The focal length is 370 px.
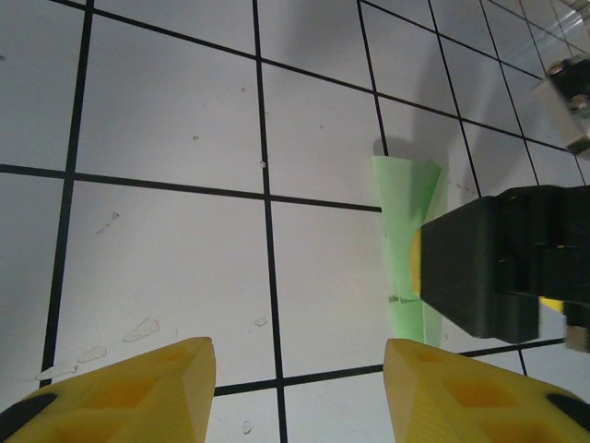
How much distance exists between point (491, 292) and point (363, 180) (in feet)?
0.403

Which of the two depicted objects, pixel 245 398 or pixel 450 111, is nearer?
pixel 245 398

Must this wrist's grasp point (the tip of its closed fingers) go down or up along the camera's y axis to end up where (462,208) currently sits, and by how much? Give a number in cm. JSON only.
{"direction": "up", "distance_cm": 4.1}

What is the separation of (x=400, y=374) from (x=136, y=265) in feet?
0.428

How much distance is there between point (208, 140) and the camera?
206 millimetres

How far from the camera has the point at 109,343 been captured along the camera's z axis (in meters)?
0.154

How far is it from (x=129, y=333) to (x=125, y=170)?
0.257 feet

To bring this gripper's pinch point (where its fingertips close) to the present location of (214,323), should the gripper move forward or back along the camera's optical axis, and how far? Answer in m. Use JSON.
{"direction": "forward", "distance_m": 0.083}

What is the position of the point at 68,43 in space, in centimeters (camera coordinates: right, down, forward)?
(-11.6, -9.3, 18.6)

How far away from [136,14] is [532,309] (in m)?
0.253

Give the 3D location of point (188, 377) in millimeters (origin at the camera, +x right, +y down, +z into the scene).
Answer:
(-21, 31, 73)

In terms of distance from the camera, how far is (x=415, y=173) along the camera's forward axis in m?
0.281

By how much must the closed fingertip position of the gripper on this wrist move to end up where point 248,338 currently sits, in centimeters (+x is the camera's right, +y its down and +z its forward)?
(-2.4, 2.3, 8.8)

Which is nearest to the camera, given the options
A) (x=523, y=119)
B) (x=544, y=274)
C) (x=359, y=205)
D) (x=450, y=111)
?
(x=544, y=274)

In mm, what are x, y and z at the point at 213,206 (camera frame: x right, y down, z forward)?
(-43, -9, 195)

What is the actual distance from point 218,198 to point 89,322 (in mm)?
85

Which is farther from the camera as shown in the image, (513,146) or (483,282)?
(513,146)

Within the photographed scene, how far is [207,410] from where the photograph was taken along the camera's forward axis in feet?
0.290

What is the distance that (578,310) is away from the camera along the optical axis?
0.136 m

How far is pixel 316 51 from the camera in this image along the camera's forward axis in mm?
272

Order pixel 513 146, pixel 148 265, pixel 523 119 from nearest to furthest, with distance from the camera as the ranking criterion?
pixel 148 265, pixel 513 146, pixel 523 119

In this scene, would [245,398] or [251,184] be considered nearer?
[245,398]

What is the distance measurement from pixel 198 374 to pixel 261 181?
0.147m

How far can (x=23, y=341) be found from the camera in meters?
0.141

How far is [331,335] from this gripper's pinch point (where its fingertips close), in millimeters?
115

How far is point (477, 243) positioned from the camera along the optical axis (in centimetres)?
15.3

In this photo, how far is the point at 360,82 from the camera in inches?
11.20
